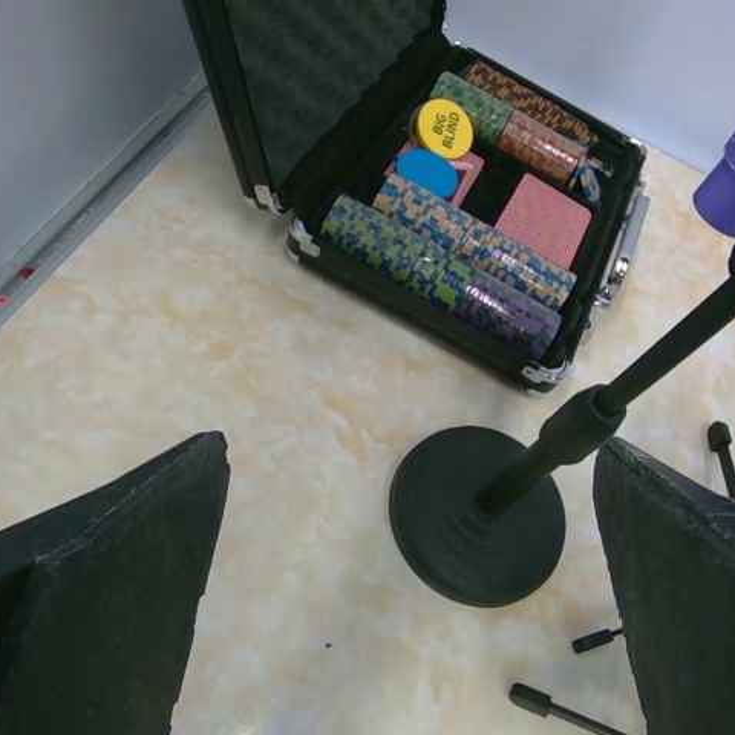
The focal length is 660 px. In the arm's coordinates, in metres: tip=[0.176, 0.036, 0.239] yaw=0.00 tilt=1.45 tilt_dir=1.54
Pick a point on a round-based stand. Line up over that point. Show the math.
Round-based stand: at (486, 558)
Spot straight below the gripper: (272, 644)
Offset right in the picture ≈ 0.114 m
Offset up in the picture ≈ 0.050 m
Picture right, in the arm's axes = (cos(yaw), sin(yaw)) = (cos(0.00), sin(0.00)) = (1.000, 0.000)
Picture up, in the arm's axes = (-sin(yaw), cos(yaw)) = (0.000, 1.000)
Move = offset right × picture right + offset up × picture up = 0.114 × (1.000, 0.000) + 0.050 × (0.000, 1.000) = (0.114, 0.050) m
New position = tip + move = (0.176, 0.036) + (0.114, 0.050) = (0.290, 0.086) m
Distance to move = √(0.114² + 0.050²) = 0.124 m
Lined up before the move (within 0.02 m)? 0.124 ≥ 0.02, so no
